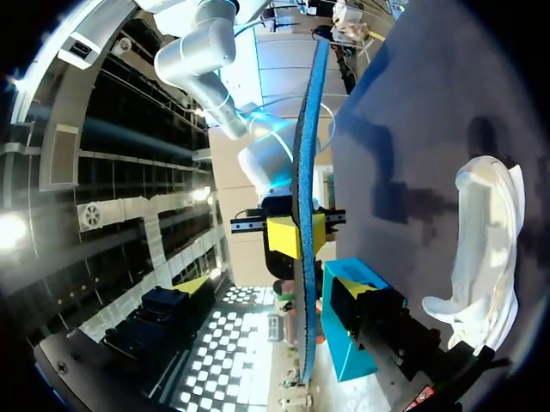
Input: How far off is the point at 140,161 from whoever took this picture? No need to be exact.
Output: 3.57 m
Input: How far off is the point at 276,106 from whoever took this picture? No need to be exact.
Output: 1.94 m
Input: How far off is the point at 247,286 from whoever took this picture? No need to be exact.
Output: 2.65 m
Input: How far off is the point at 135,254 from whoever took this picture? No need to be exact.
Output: 3.32 m
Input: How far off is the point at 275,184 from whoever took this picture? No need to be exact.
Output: 0.37 m
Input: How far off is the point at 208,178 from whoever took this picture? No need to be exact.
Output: 6.52 m
